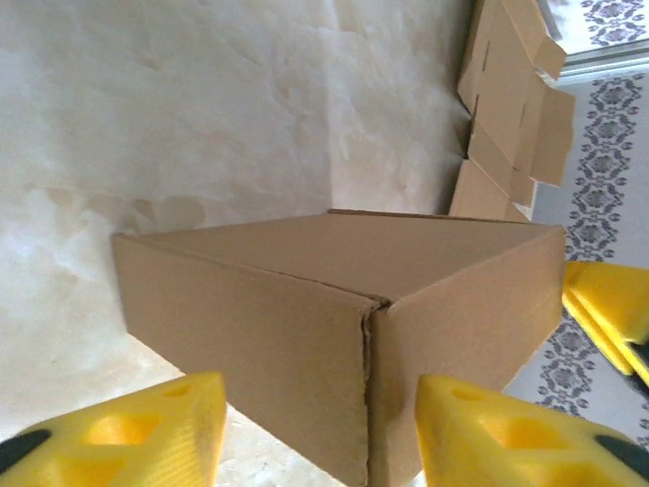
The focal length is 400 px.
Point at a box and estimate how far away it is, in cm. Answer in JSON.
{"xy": [322, 314], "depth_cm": 9.5}
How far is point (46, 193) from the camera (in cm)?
16.8
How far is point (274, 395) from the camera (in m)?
0.12
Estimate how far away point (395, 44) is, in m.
0.33
